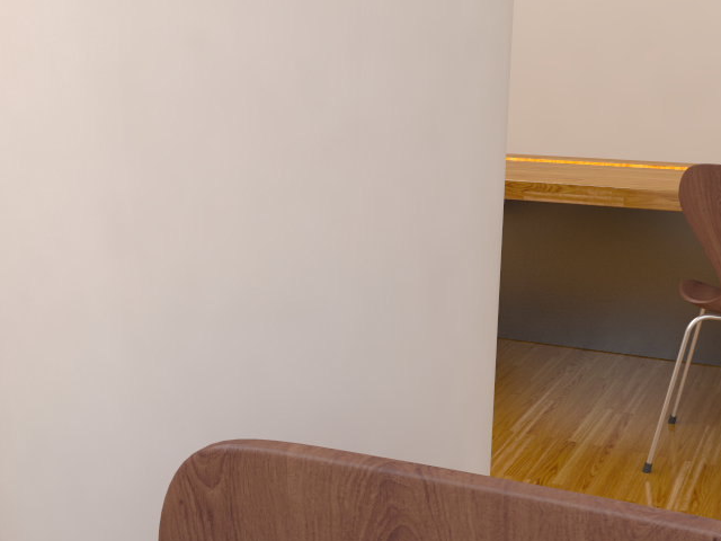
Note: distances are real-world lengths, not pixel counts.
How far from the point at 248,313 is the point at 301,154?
0.11 m

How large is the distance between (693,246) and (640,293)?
22 cm

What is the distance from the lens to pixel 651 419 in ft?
8.40

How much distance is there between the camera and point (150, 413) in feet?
2.15

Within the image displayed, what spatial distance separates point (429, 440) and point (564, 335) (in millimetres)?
2592

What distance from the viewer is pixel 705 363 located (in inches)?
120

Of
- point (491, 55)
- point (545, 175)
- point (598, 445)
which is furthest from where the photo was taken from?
point (545, 175)

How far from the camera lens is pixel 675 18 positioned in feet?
15.2

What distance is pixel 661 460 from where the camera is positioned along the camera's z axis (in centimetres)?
229

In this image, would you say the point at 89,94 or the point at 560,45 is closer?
the point at 89,94

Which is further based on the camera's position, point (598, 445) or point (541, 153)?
point (541, 153)

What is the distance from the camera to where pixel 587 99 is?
4.86 m

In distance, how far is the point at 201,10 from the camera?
60cm

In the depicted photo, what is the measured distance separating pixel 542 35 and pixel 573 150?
57 cm

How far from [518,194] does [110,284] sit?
1.92 metres

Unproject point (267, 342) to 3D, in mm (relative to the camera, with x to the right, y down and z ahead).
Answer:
(-60, 46, 645)

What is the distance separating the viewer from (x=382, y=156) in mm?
648

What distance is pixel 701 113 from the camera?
4.65m

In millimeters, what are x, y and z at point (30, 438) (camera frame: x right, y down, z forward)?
(-232, 119, 703)

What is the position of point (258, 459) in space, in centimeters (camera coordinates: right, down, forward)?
(-5, 9, 48)

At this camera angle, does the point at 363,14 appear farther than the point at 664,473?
No

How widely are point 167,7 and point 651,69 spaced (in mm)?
4436

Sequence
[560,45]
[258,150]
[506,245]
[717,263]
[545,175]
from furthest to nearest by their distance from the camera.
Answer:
[560,45] → [506,245] → [545,175] → [717,263] → [258,150]
